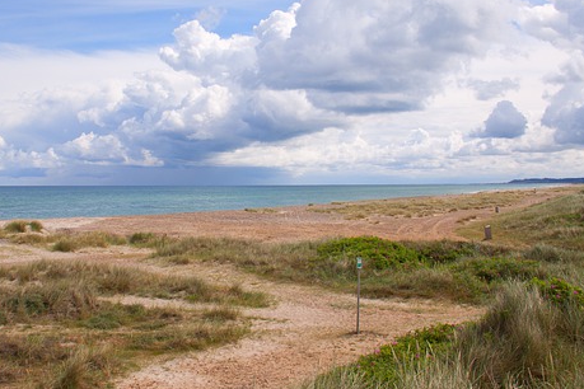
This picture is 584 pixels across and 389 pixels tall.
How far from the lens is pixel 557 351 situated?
628cm

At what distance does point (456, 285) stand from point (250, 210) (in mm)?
47600

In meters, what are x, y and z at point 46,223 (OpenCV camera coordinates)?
(-20.89, 2.46, 45.77)

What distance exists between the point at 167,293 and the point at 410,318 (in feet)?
21.5

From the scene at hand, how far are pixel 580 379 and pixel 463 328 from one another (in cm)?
321

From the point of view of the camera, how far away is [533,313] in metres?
7.14

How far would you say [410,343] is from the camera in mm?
7656

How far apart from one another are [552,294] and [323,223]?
38587mm

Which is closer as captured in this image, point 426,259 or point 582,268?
point 582,268

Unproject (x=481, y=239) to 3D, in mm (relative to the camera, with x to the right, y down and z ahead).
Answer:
(10502, 2509, 31586)

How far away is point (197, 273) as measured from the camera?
18927mm

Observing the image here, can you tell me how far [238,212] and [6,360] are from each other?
51559 millimetres

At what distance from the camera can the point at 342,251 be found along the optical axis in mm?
20390

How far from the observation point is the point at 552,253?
1905cm

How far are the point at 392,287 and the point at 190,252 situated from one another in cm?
985

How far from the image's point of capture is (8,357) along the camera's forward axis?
8.88m

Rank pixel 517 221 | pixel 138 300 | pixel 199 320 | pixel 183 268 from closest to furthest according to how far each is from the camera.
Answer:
pixel 199 320, pixel 138 300, pixel 183 268, pixel 517 221

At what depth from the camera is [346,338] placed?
10.9 metres

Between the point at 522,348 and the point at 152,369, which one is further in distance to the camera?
the point at 152,369

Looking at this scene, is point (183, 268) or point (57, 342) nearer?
point (57, 342)

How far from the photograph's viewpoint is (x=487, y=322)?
24.8 feet

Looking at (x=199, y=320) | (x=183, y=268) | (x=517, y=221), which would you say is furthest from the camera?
(x=517, y=221)

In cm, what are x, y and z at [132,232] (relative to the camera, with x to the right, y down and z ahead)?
(-1101, 261, 3763)
